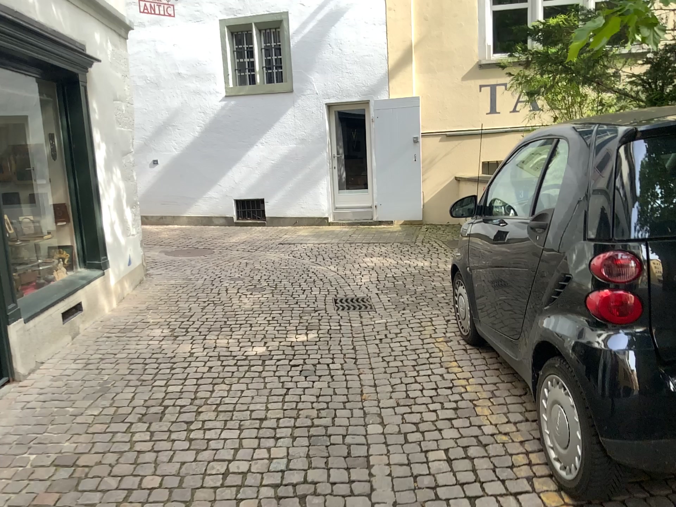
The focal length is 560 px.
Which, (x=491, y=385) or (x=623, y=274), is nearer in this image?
(x=623, y=274)

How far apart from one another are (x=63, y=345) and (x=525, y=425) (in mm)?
3364

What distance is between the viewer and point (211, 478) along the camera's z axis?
2568 millimetres

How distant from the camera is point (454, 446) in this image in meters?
2.77

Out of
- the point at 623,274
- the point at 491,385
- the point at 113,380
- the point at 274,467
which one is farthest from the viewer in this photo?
the point at 113,380

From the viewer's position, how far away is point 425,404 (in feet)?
10.7

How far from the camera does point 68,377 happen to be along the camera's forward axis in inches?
147

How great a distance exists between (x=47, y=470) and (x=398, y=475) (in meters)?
1.64

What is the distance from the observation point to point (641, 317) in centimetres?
197

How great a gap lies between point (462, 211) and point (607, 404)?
178 cm

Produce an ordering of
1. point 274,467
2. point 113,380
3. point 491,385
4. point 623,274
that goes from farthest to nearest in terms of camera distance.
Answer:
point 113,380 → point 491,385 → point 274,467 → point 623,274

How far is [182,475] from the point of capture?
2588 millimetres

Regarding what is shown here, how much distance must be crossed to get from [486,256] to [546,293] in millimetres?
680

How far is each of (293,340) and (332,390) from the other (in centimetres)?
109

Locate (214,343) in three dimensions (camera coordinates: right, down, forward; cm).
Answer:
(-95, 72, 448)

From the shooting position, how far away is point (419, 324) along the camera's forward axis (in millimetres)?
4852

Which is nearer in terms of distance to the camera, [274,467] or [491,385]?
[274,467]

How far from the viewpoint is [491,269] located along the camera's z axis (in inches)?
128

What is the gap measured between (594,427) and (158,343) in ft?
11.1

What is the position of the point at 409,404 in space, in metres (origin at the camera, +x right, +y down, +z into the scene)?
(0.45, 0.88, 3.28)

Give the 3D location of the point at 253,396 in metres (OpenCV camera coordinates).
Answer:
(-0.48, 0.88, 3.45)

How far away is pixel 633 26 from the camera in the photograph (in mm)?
3092
